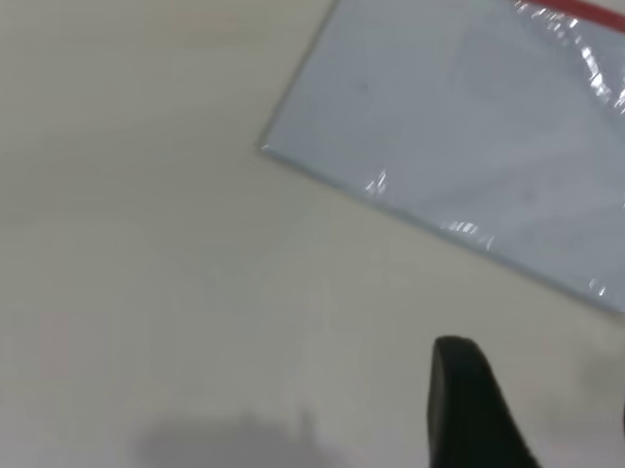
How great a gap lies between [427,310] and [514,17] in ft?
0.854

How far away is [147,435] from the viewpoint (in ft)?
1.416

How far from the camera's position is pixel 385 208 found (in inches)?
19.31

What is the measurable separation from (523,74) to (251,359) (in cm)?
31.9

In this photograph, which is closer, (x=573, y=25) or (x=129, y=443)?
(x=129, y=443)

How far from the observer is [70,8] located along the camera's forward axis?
1.699 feet

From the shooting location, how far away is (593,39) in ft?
1.759

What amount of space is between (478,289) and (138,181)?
26.8 cm

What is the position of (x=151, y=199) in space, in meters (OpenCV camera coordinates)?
(-0.121, -0.026, 0.478)

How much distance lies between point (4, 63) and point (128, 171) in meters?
0.131

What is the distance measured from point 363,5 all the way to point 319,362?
0.977 feet

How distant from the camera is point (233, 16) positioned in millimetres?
527

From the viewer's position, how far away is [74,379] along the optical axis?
0.437 m

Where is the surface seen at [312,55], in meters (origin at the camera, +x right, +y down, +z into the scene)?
(0.000, -0.146, 0.522)

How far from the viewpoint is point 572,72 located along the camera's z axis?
530 millimetres

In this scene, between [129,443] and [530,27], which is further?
[530,27]

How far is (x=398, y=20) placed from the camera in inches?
21.08

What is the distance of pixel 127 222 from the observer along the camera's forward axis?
47.1 centimetres

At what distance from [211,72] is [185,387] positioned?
24.6cm

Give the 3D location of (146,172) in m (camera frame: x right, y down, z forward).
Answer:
(-0.126, -0.047, 0.484)

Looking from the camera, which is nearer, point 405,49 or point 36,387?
point 36,387
